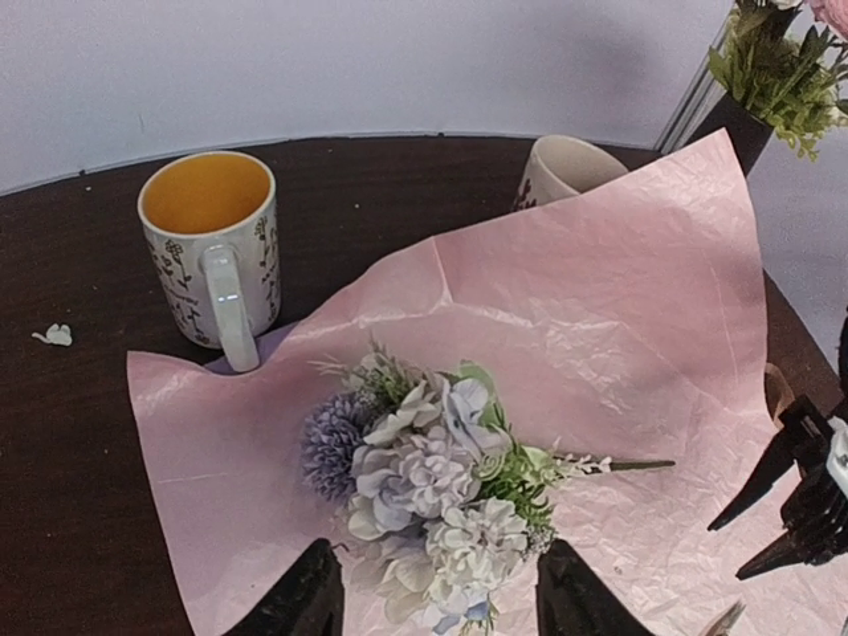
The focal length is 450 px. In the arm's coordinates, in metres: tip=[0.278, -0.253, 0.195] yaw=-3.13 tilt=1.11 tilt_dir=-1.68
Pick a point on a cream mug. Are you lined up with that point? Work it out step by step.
Cream mug: pixel (207, 208)
Where the gripper would land if lowered straight down: (368, 601)
Offset right in the picture ≈ -0.148 m
Offset up in the picture ≈ 0.226 m
Picture right, in the arm's axes = (cos(yaw), sin(yaw)) = (cos(-3.13), sin(-3.13)) = (-1.000, -0.012)
Picture up, in the arm's axes = (-sin(yaw), cos(yaw)) = (0.012, -1.000)
Move = offset right × picture right + offset up × picture up = -0.148 × (-1.000, -0.012) + 0.226 × (0.012, -1.000) = (0.151, -0.224) m
Target = tip + move = (0.278, -0.253) + (0.151, -0.224) = (0.429, -0.477) m
Distance to move = √(0.151² + (-0.224)²) = 0.270 m
Lined up (within 0.02 m)? 0.270 ≥ 0.02, so no
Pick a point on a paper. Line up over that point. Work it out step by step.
Paper: pixel (611, 304)
Where the gripper would land if lowered straight down: (368, 601)
Offset right in the picture ≈ 0.178 m
Offset up in the picture ≈ 0.223 m
Picture right, in the arm's axes = (cos(yaw), sin(yaw)) = (cos(-3.13), sin(-3.13)) = (-1.000, -0.012)
Picture up, in the arm's axes = (-sin(yaw), cos(yaw)) = (0.012, -1.000)
Move = offset right × picture right + offset up × picture up = 0.178 × (-1.000, -0.012) + 0.223 × (0.012, -1.000) = (-0.175, -0.225) m
Target = tip + move = (0.278, -0.253) + (-0.175, -0.225) = (0.103, -0.478) m
Distance to move = √((-0.175)² + (-0.225)²) = 0.285 m
Lined up before the move (within 0.02 m)? 0.285 ≥ 0.02, so no
